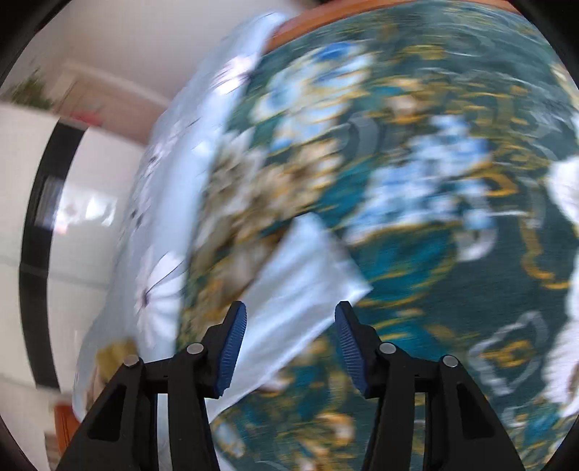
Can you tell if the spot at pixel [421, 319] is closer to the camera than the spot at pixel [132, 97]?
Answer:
yes
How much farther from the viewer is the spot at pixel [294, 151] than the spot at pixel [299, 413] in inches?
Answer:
2.2 inches
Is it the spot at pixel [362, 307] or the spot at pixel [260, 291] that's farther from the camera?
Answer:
the spot at pixel [260, 291]
